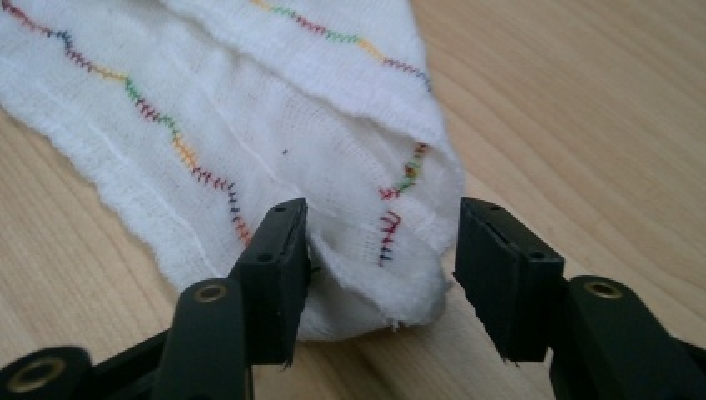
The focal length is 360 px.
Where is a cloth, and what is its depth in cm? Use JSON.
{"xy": [227, 107], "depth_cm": 12.0}
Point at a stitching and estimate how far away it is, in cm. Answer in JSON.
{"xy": [218, 184], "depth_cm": 10.4}
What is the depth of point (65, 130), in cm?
12.2
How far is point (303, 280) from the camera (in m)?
0.084
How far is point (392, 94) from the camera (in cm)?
12.1
